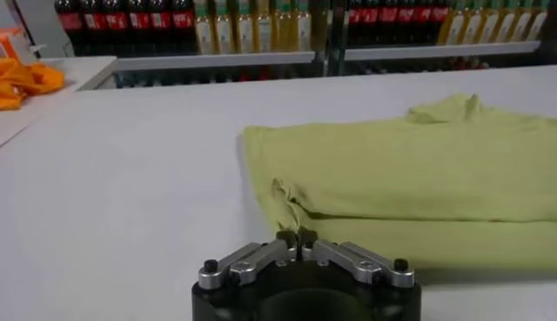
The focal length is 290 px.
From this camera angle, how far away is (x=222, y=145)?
0.403 m

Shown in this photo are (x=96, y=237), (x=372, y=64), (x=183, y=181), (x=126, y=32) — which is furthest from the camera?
(x=372, y=64)

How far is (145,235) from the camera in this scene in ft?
0.885

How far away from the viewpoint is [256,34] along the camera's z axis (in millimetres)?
1037

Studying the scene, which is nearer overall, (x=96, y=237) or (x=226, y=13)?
(x=96, y=237)

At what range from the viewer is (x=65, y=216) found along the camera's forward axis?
28.9cm

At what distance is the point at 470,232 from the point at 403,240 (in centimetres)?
5.7

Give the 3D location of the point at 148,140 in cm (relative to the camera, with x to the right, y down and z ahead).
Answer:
(-18.8, -3.6, 41.3)

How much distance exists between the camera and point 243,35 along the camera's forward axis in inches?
40.43

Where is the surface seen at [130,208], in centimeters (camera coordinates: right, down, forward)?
(-15.6, 4.5, 30.0)

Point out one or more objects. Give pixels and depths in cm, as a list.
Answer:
- shirt (409, 175): 31.6 cm

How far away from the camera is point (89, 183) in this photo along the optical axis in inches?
13.13

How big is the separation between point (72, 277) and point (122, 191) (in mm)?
109

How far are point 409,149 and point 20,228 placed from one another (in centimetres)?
43.4

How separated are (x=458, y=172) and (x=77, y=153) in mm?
477

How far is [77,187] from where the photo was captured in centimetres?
32.7

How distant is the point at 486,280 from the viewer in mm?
219

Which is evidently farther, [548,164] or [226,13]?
[226,13]
